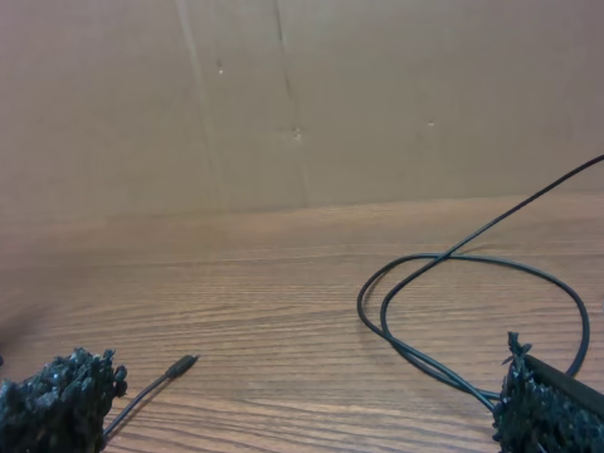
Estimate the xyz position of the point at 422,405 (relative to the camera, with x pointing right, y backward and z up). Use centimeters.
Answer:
(8.8, -29.5, -13.1)

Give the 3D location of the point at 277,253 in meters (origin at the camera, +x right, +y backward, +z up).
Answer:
(-0.032, -0.538, -0.035)

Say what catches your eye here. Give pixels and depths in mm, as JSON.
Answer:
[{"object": "plain brown wall", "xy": [288, 102], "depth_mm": 598}]

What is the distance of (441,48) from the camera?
1.714 ft

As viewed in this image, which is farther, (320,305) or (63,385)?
(320,305)

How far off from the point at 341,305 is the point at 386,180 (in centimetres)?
26.4

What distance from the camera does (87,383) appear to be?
0.085 meters

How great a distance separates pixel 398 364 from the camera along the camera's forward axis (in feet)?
1.098

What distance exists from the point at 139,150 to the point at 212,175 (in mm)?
133

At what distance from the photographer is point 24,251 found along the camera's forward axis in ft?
2.248

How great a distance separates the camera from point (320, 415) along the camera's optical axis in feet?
0.992

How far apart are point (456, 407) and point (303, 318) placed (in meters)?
0.164

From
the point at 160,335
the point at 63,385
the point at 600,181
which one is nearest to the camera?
the point at 63,385

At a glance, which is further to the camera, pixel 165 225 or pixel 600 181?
pixel 165 225

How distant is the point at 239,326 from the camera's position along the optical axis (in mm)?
414

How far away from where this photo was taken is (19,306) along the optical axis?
522mm

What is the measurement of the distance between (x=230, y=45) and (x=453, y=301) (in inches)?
17.89

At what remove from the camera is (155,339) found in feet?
1.368
